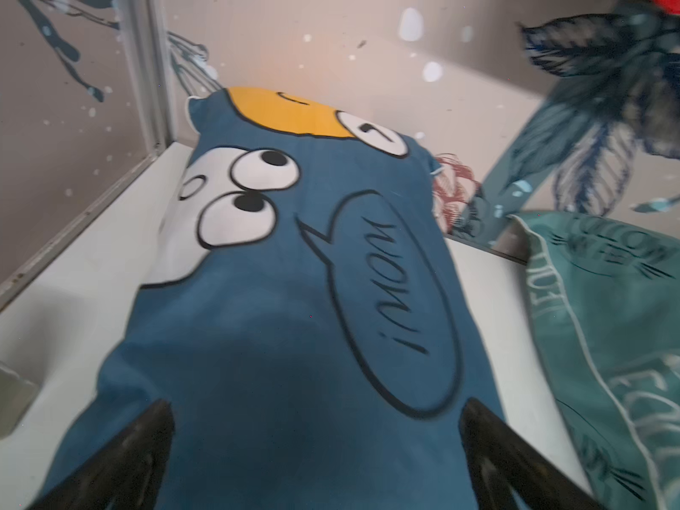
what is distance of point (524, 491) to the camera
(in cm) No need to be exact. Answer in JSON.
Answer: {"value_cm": 7}
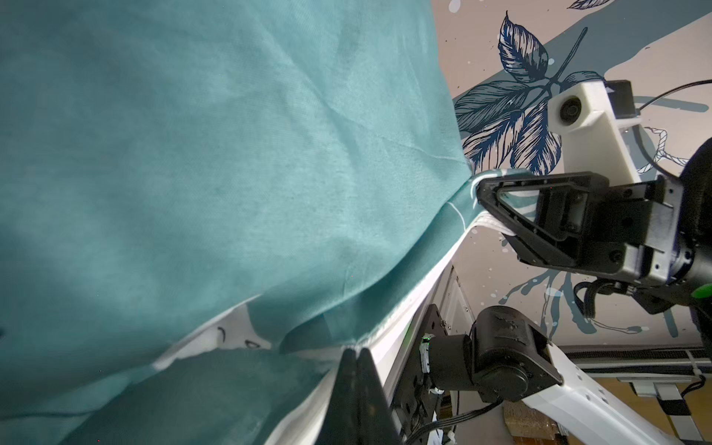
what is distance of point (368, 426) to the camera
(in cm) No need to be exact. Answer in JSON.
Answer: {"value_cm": 6}
